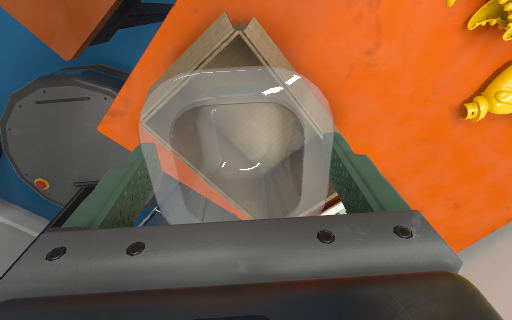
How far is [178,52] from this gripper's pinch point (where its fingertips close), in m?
0.229

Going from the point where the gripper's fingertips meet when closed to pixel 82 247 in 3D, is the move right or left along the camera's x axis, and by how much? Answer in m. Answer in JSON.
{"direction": "left", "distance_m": 0.037}

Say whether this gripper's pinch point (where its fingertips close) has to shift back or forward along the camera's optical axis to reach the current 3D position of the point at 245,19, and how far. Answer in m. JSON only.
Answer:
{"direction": "forward", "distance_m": 0.152}

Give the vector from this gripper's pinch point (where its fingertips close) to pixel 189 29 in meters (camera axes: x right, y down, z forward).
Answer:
(-0.071, -0.152, 0.155)

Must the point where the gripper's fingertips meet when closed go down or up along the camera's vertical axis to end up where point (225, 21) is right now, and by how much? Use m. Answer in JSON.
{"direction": "up", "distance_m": 0.113}

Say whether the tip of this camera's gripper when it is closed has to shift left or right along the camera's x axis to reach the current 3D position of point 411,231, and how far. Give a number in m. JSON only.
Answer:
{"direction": "right", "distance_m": 0.051}

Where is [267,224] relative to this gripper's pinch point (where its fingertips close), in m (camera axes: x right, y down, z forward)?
(0.013, 0.024, -0.088)

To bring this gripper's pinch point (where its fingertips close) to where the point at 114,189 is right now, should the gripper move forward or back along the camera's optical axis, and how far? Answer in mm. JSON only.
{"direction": "back", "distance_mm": 48}

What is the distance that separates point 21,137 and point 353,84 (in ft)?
3.350

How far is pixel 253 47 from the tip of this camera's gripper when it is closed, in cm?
9.6

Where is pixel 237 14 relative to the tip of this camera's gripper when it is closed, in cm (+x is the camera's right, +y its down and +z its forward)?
(-1.2, -16.7, 14.9)

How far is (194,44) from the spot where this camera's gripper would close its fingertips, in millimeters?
145

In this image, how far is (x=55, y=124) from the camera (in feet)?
2.752

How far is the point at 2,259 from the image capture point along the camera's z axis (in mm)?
1131

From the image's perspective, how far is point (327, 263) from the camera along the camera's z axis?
6.3cm

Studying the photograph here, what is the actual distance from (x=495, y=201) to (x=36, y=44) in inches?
54.89

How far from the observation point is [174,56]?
333 millimetres

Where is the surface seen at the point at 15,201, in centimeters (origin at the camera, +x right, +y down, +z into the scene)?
(-117.0, 20.2, 128.7)

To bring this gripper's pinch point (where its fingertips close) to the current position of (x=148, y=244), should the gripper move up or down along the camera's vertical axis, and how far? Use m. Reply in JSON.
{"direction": "down", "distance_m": 0.028}

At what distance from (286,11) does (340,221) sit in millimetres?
307
